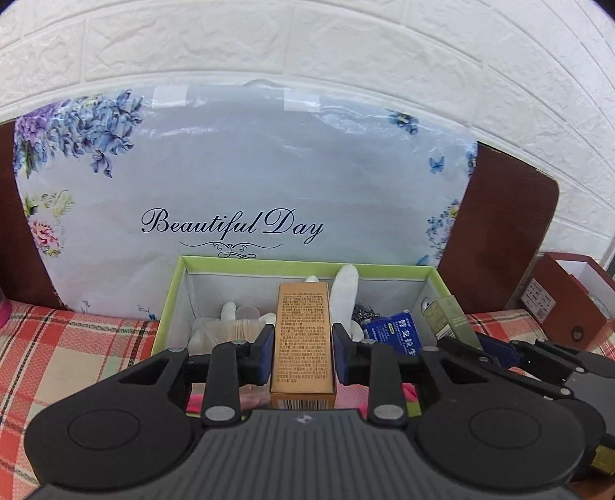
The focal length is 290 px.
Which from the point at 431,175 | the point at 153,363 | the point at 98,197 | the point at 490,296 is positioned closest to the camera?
the point at 153,363

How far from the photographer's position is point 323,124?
21.6cm

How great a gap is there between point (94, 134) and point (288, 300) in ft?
0.719

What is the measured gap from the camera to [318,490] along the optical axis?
0.038 meters

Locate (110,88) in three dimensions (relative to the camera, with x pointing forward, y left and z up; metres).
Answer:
(0.177, 0.173, 0.154)

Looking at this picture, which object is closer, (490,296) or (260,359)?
(260,359)

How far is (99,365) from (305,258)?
0.258 metres

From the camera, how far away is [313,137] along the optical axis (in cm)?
22.1

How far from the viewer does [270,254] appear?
0.925 ft

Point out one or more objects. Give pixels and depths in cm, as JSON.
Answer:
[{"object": "gold carton", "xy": [303, 339], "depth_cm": 13.9}, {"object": "green bin", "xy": [307, 265], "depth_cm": 28.7}]

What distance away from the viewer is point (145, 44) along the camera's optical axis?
0.540 feet

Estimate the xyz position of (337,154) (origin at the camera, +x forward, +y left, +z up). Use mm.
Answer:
(233, -29, 91)

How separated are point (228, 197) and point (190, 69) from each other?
122 mm

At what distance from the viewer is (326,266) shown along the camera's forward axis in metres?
0.290

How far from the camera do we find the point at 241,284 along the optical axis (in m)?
0.292

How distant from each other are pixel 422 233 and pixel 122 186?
12.04 inches

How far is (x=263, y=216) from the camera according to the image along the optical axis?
0.838ft

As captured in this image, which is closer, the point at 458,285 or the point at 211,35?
the point at 211,35
